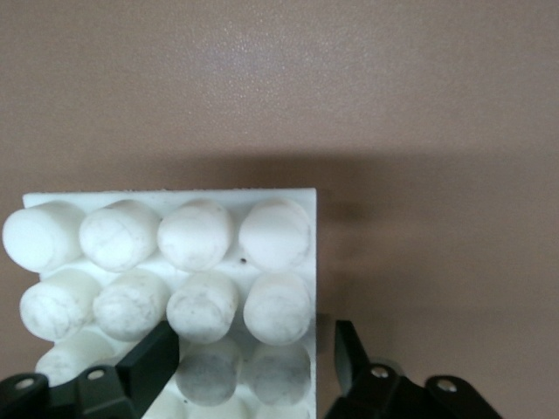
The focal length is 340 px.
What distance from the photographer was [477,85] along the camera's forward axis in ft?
0.416

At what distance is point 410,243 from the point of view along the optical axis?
0.469 feet

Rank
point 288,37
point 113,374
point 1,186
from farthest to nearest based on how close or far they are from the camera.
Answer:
point 1,186 → point 288,37 → point 113,374

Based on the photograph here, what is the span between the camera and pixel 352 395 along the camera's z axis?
96 mm

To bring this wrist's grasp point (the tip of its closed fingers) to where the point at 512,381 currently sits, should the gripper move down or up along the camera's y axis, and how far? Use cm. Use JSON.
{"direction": "down", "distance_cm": 2.0}

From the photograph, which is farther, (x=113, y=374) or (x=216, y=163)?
(x=216, y=163)

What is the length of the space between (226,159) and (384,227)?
72 mm

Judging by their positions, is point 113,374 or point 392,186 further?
point 392,186

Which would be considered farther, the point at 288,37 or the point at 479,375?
the point at 479,375

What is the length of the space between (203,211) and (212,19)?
2.87 inches

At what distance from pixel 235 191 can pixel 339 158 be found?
4.4 centimetres

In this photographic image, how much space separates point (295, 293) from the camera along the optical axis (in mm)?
124

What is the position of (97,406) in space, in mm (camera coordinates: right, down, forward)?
(-50, 53, 91)

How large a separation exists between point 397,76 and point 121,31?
10.8 centimetres

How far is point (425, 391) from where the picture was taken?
105mm

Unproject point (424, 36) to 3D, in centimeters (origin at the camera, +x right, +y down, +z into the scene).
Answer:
(5.3, -6.5, 12.4)

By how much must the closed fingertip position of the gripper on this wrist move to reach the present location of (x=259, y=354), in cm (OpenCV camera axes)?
(0.2, -0.1, -2.8)

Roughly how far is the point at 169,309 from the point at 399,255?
98 millimetres

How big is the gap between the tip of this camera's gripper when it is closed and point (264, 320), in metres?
0.044

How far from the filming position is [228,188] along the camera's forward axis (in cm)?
14.2

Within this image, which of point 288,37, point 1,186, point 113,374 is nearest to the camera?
point 113,374

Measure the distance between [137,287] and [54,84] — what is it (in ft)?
0.294

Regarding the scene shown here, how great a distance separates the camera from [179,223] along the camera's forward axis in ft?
0.413

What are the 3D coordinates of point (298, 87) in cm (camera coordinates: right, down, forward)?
(0.6, -4.8, 13.1)

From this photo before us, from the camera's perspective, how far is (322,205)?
0.465 feet

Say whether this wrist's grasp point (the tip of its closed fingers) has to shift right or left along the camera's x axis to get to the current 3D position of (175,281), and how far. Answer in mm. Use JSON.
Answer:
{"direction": "left", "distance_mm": 34}

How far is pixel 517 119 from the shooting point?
0.129 meters
